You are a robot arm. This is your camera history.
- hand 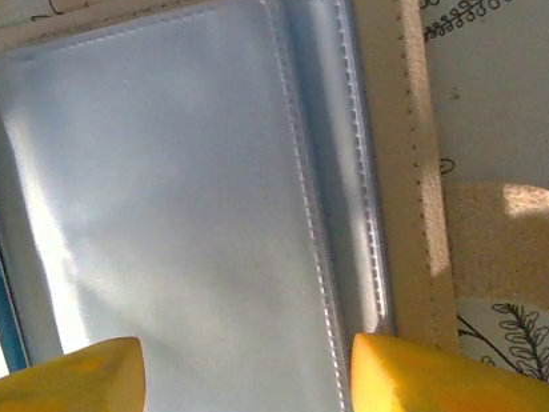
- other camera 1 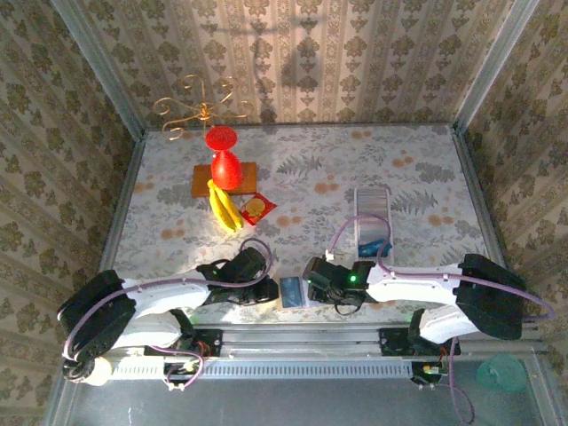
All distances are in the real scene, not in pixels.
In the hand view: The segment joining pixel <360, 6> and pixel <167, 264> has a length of 60 mm.
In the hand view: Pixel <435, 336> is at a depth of 99 mm.
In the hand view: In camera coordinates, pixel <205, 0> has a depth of 91 mm.
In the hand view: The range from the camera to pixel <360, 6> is 86 mm.
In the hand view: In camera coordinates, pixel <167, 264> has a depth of 104 mm.
